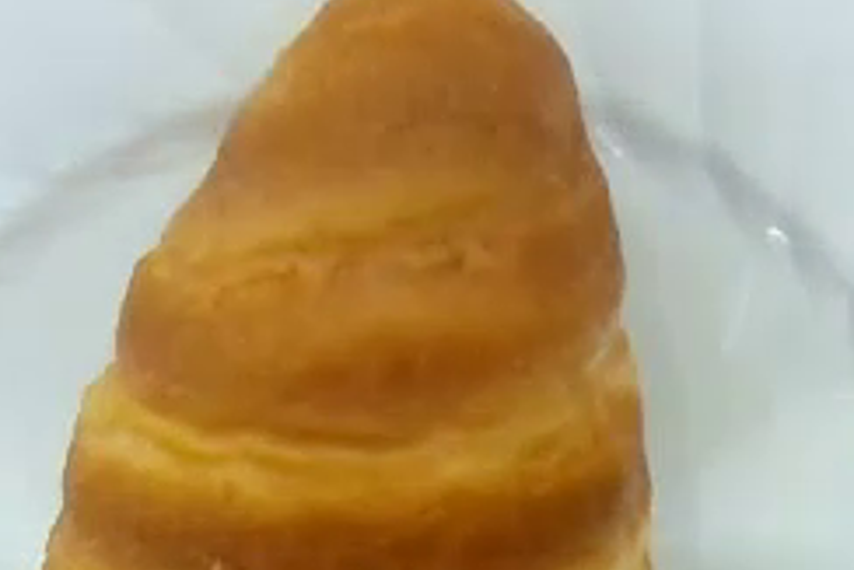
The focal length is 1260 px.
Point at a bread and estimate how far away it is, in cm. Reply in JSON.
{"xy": [351, 501], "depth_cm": 11.5}
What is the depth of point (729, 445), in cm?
14.8
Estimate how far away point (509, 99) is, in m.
0.11
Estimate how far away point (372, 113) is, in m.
0.11
